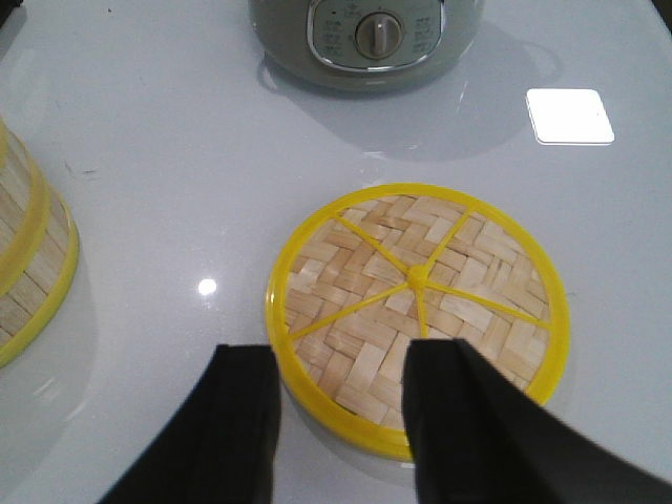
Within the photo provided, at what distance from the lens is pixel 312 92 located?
549 millimetres

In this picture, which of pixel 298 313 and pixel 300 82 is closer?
pixel 298 313

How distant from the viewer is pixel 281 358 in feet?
1.18

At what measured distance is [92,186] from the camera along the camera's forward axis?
0.47 meters

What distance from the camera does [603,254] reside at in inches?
16.88

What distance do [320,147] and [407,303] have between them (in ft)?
0.68

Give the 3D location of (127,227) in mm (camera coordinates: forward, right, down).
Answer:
(448, -177, -11)

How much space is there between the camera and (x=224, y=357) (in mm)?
106

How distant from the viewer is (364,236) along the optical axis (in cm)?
40.1

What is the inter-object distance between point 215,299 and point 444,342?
0.32 meters

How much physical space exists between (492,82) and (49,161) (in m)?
0.45

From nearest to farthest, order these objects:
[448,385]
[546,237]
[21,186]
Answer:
1. [448,385]
2. [21,186]
3. [546,237]

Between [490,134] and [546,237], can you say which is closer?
[546,237]

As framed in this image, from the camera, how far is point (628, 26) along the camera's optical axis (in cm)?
61.3

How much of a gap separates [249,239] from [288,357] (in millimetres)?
122

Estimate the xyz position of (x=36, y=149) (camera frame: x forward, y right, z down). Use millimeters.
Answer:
(502, -285, -87)

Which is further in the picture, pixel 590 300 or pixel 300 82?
pixel 300 82

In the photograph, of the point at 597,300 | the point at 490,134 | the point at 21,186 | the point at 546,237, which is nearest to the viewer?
the point at 21,186

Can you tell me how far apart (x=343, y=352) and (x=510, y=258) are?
0.491 ft

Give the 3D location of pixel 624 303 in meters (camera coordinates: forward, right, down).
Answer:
(0.403, 0.225, 0.049)

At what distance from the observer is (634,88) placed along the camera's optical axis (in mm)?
548

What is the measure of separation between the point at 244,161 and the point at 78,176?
15.2 centimetres

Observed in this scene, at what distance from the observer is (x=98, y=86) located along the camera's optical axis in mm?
556
